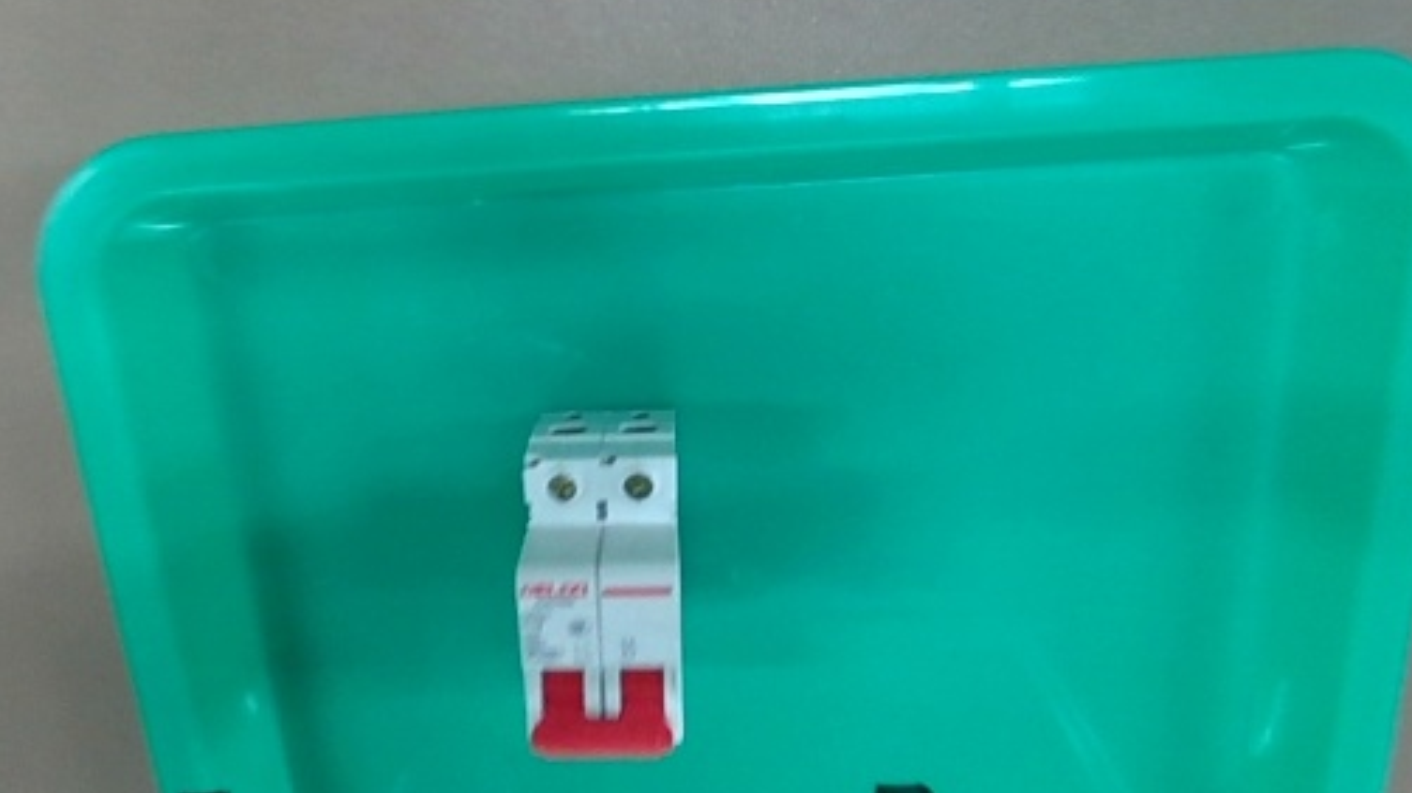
If this photo were printed on thin paper and viewed from the printed side, on which side would the green tray @ (1053, 366) be: right or left?
Right

If you rescaled a life-size picture of the breaker @ (603, 535) to the real size of the green tray @ (1053, 366), would it get smaller?
No

If a slot were just wide enough for the green tray @ (1053, 366) to pass through, could the breaker @ (603, 535) pass through it too?
Yes

Would the green tray @ (1053, 366) have to move leftward in the picture to reach its centre?
Yes

